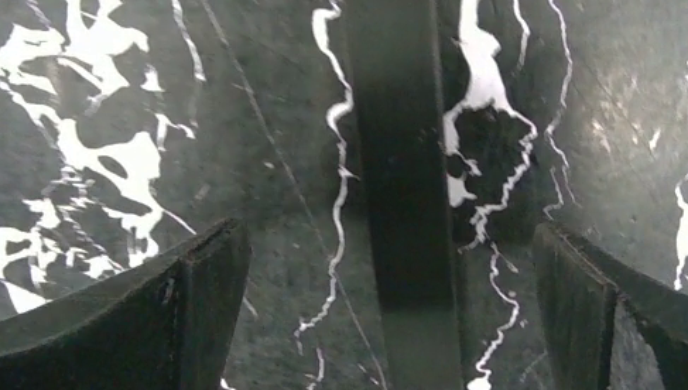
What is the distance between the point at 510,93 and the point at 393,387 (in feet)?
0.337

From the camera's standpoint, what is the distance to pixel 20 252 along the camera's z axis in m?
0.197

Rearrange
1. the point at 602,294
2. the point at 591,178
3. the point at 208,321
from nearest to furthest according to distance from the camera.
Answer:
the point at 602,294, the point at 208,321, the point at 591,178

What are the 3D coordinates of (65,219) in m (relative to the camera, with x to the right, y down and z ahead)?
(-0.080, 0.007, 0.188)

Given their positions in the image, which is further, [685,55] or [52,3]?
[52,3]

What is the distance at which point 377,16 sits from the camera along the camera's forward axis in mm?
145

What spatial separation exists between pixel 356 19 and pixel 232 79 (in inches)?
1.42

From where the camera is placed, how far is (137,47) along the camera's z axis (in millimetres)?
160

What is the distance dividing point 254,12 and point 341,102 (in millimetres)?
30

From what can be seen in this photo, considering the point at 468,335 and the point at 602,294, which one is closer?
the point at 602,294

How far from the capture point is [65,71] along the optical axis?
166mm

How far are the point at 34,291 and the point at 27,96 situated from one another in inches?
2.57

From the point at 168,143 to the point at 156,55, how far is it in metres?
0.024

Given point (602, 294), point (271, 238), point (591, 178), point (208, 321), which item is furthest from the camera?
point (271, 238)

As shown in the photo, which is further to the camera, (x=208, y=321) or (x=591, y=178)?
(x=591, y=178)

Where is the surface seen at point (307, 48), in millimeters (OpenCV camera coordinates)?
(-9, -36, 152)

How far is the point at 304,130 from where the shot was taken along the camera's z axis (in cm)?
16.2

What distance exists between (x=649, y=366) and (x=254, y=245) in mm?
123

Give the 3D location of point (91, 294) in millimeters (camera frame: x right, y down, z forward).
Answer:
(-39, 15, 102)

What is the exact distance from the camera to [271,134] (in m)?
0.164

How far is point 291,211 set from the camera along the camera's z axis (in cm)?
17.4

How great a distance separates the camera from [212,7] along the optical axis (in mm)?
151

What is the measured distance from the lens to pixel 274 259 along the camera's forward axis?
18.2cm
